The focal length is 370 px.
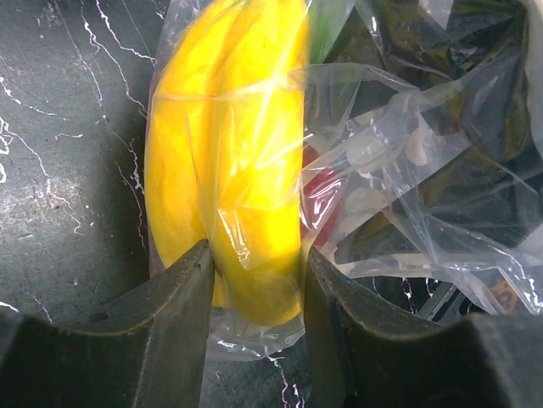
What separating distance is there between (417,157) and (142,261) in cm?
14.4

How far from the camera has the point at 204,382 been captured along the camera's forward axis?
0.20 m

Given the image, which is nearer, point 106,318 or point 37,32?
point 106,318

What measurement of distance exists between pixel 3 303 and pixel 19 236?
0.097 ft

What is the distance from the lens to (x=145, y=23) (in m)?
0.22

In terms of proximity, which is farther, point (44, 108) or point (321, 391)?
point (44, 108)

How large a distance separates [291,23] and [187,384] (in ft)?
0.41

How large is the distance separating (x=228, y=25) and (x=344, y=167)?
0.07 m

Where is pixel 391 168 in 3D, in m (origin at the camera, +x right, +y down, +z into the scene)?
(0.047, -0.014, 0.144)

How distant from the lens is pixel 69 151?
0.595 ft

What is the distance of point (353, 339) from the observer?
0.07 m

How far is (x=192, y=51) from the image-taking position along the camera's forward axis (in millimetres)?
147

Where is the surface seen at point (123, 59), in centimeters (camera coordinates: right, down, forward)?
(-8.6, -8.3, 21.0)

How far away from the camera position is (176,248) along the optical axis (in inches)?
5.56

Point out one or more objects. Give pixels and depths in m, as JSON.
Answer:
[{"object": "banana", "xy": [231, 153], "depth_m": 0.128}]

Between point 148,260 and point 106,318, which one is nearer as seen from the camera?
point 106,318

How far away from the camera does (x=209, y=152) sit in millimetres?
133

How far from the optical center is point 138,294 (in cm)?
9.0
